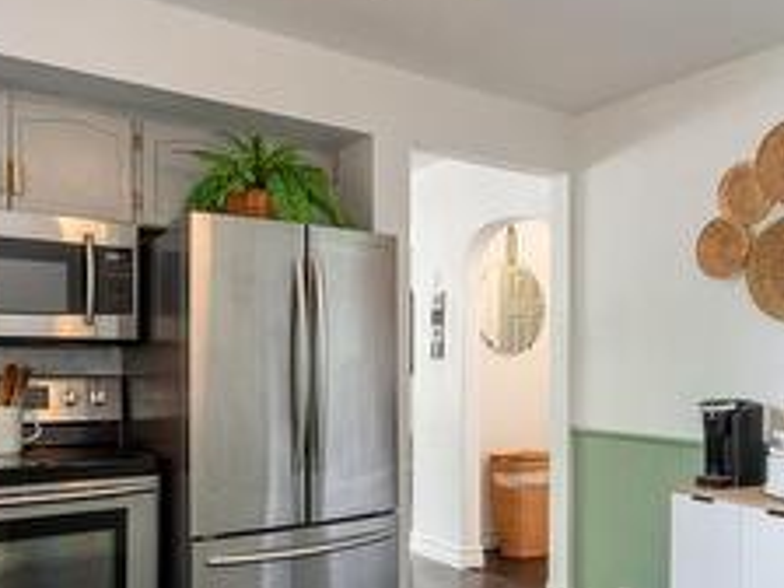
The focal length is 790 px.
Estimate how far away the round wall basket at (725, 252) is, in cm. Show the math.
Edge pixels: (722, 216), (722, 280)
Actual size: about 27.0 cm
Apparent size = 280 - 216 = 64 px
Distance = focal length * actual size / apparent size = 790 * 27.0 / 64 = 333.3 cm
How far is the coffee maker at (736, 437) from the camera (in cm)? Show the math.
Edge pixels: (734, 398), (734, 487)
Actual size: about 35.2 cm
Apparent size = 487 - 398 = 89 px
Distance = focal length * actual size / apparent size = 790 * 35.2 / 89 = 312.4 cm
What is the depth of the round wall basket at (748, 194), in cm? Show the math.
Edge pixels: (726, 169), (756, 226)
Actual size: about 26.5 cm
Apparent size = sqrt((756 - 726)^2 + (226 - 169)^2) = 64 px
Distance = focal length * actual size / apparent size = 790 * 26.5 / 64 = 327.1 cm
